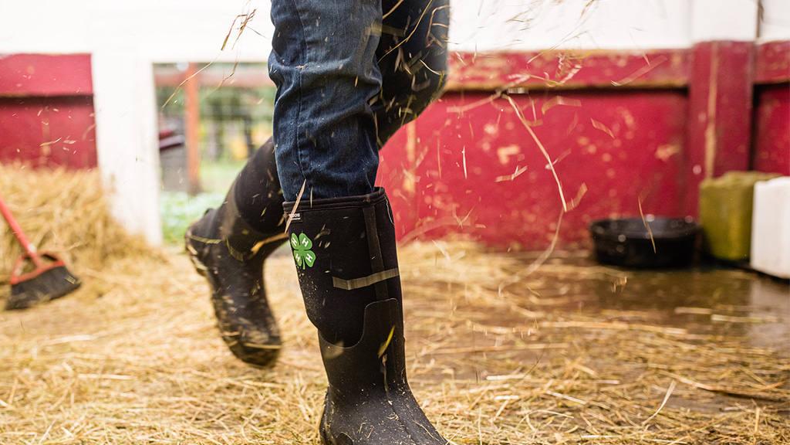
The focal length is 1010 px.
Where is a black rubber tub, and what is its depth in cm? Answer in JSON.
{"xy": [640, 241], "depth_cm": 358.1}
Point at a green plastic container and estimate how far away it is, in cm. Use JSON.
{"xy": [728, 213], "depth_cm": 360.7}
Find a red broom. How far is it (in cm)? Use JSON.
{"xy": [41, 263], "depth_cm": 328.2}
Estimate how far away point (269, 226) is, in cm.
233.1
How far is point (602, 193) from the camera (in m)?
4.034
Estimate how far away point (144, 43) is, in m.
3.879
